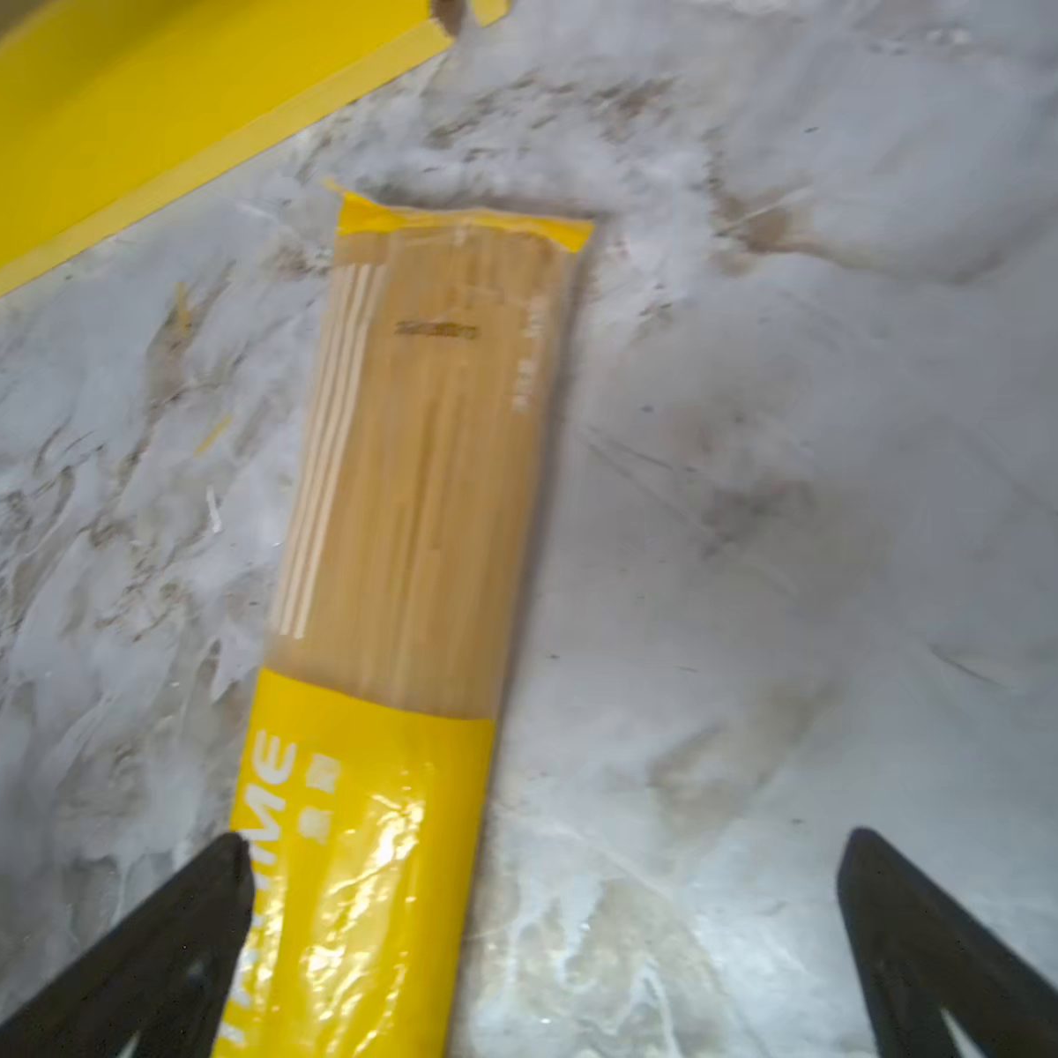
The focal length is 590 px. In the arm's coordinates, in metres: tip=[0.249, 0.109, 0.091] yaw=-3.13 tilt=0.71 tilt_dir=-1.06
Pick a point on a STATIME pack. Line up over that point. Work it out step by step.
STATIME pack: at (411, 549)
Going straight down, the gripper lands at: (647, 753)
Gap right in the picture ≈ -0.060 m
Gap up in the picture ≈ 0.054 m
Picture right, in the arm's axes = (cos(yaw), sin(yaw)) = (cos(-3.13), sin(-3.13)) = (-1.000, -0.012)
Picture up, in the arm's axes = (-sin(yaw), cos(yaw)) = (0.012, -1.000)
Move = gap right × picture right + gap up × picture up = -0.060 × (-1.000, -0.012) + 0.054 × (0.012, -1.000) = (0.061, -0.053) m
Goal = tip + move = (0.249, 0.109) + (0.061, -0.053) = (0.310, 0.056) m
Length of the move = √(0.061² + (-0.053)²) = 0.081 m
Lined up before moving (within 0.02 m)? 0.081 ≥ 0.02, so no
